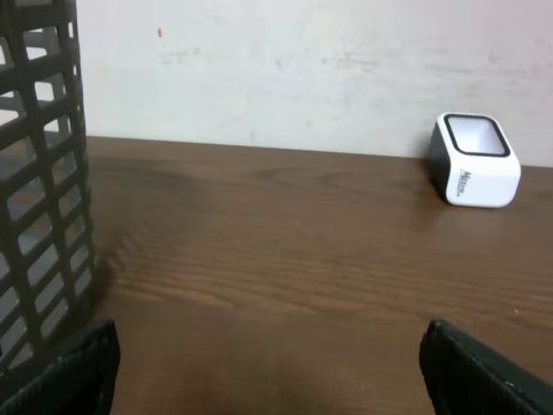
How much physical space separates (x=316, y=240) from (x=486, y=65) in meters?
0.38

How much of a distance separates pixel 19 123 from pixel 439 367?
0.20 m

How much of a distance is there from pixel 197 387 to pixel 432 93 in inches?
20.15

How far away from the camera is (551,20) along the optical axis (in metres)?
0.51

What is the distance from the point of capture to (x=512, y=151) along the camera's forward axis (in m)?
0.48

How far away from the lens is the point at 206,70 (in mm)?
556

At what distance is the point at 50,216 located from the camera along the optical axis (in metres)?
0.21

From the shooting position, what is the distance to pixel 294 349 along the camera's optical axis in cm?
28.7

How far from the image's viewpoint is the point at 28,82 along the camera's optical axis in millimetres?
172

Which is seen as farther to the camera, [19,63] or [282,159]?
[282,159]

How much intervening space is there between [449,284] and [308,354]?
16.4 cm

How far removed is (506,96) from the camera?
55.9cm

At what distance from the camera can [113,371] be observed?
0.319ft

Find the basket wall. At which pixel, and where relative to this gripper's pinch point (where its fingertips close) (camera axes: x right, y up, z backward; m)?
(67,115), offset (-0.117, 0.087, -0.116)

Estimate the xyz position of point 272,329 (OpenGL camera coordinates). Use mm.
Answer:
(-4, -98, -302)

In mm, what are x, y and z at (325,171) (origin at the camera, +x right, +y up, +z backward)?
(70, 52, -545)

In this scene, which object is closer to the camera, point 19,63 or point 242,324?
point 19,63
